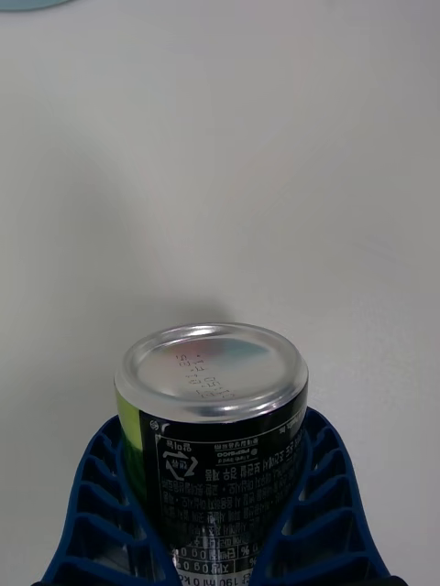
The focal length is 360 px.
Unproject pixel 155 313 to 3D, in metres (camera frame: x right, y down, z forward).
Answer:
(-0.027, 0.008, 0.152)

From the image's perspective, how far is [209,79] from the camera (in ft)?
0.536

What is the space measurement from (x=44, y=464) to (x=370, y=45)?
0.760 feet

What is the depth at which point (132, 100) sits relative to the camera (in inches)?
6.45

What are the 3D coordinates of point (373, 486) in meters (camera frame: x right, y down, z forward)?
(0.062, 0.077, 0.143)

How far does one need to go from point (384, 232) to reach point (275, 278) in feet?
0.166

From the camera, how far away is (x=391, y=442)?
14.4 cm

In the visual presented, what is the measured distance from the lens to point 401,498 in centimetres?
14.2

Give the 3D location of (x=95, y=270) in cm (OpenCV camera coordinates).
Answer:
(-5.4, -1.1, 15.7)

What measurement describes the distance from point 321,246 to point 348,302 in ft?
0.086

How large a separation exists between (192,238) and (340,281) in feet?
0.216

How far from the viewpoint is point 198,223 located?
0.157m

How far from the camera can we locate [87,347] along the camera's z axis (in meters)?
0.152

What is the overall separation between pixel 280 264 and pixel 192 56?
0.345 ft

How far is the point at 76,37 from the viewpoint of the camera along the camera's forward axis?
0.548ft

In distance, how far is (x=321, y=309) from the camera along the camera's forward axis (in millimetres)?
151

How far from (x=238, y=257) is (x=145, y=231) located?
0.140 feet

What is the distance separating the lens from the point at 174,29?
166mm
